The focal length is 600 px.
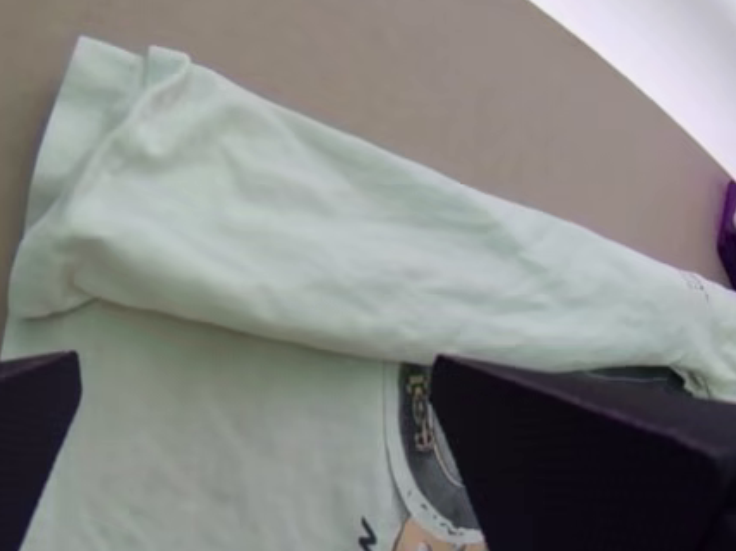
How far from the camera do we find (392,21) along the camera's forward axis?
37.4 centimetres

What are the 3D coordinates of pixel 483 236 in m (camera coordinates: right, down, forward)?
(0.068, -0.022, 0.345)

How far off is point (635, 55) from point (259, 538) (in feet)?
2.122

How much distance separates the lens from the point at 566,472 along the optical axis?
0.075 m

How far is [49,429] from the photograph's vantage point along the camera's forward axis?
86 millimetres

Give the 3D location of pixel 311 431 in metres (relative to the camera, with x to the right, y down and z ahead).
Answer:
(-0.024, 0.072, 0.267)

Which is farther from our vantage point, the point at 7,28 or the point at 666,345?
the point at 666,345

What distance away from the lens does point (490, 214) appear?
0.357 m

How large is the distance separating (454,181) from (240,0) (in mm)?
163

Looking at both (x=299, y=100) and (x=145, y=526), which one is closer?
(x=145, y=526)

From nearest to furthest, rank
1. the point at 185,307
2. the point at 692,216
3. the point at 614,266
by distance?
the point at 185,307
the point at 614,266
the point at 692,216

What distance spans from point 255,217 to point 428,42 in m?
0.217

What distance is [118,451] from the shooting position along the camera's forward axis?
215 millimetres

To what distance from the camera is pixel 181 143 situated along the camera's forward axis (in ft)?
0.744

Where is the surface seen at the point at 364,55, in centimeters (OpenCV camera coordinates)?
(0.1, -13.4, 34.9)

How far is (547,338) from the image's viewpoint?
349 mm

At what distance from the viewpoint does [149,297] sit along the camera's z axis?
0.214 metres

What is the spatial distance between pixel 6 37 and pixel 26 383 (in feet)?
0.737

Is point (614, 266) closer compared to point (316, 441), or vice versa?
point (316, 441)

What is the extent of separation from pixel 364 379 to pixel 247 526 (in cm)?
9.0

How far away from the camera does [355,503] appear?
0.895 feet

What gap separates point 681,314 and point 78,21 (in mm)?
461

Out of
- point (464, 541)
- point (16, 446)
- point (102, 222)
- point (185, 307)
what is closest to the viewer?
point (16, 446)
